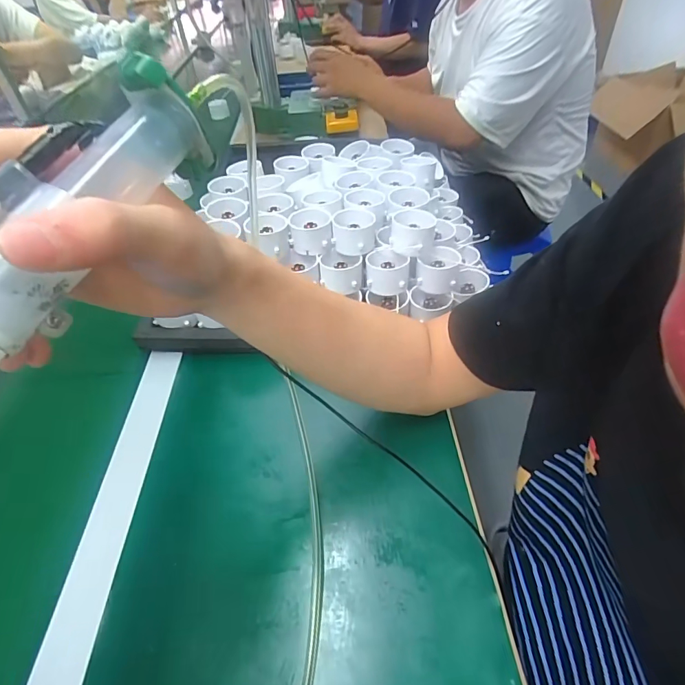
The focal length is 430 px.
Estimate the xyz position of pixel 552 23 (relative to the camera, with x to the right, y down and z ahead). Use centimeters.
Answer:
(39.2, -59.5, 80.3)

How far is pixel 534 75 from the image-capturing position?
837 millimetres

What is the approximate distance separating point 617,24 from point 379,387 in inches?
94.07

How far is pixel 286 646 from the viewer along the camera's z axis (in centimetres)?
30.8

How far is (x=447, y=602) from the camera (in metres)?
0.320

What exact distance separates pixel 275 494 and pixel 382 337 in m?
0.175

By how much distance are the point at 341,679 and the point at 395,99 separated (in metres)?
1.104

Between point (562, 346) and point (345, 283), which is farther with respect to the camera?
point (345, 283)

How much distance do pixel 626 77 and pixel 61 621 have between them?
2660mm

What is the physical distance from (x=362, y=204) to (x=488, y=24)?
61.3cm

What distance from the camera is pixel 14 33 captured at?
1672mm

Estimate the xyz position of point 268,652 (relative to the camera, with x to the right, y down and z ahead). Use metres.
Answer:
(-0.053, 0.220, 0.306)

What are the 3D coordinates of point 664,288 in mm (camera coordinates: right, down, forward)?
(191, -32, 256)

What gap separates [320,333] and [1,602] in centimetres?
39.5

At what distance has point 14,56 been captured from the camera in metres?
1.731

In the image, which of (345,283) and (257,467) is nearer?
(257,467)

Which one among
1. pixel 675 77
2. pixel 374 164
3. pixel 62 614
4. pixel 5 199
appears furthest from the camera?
pixel 675 77

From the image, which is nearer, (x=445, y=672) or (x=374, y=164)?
(x=445, y=672)

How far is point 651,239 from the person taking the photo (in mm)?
252

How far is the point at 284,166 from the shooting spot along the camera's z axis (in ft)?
2.013

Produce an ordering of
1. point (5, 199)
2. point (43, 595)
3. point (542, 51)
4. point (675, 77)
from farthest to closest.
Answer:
point (675, 77), point (542, 51), point (43, 595), point (5, 199)

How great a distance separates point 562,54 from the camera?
830 millimetres

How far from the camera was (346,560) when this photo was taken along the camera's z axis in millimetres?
347
